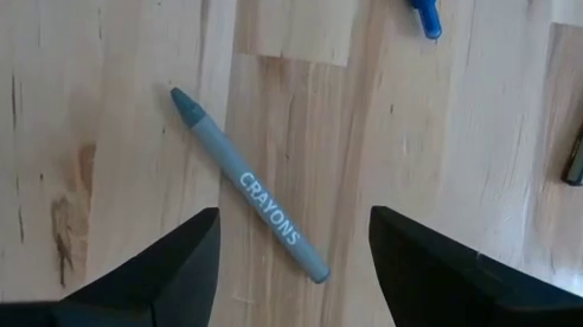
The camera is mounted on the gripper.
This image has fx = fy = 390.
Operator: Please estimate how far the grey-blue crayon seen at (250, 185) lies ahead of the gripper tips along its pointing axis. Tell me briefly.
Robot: Around 3.1 centimeters forward.
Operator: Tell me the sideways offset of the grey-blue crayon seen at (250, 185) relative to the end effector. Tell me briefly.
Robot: Probably 1.5 centimeters to the left.
